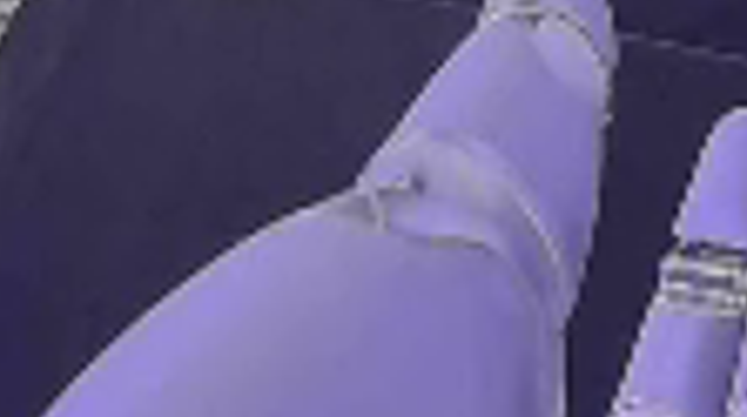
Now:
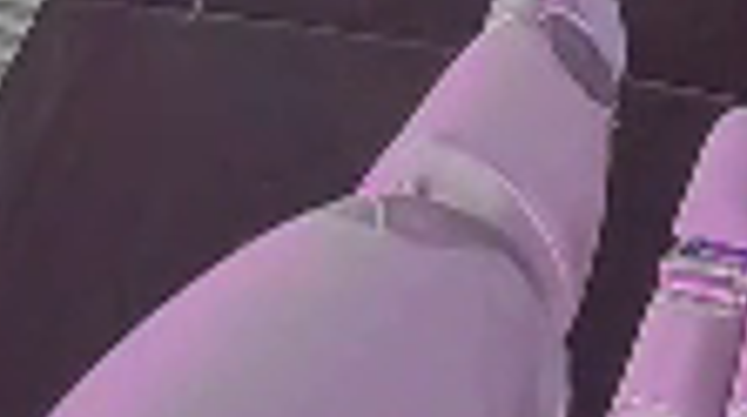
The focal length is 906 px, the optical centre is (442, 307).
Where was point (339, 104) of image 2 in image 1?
[339, 58]
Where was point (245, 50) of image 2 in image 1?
[246, 4]
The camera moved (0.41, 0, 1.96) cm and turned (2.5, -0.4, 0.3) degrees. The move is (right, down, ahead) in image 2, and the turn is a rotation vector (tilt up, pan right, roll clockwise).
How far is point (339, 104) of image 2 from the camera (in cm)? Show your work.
Match in image 1: (339, 58)
Lens distortion: too large to triangulate
Depth by eye ≈ 86.2 cm
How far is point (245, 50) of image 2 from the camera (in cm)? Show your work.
Match in image 1: (246, 4)
Lens distortion: too large to triangulate
Depth by eye ≈ 92.4 cm
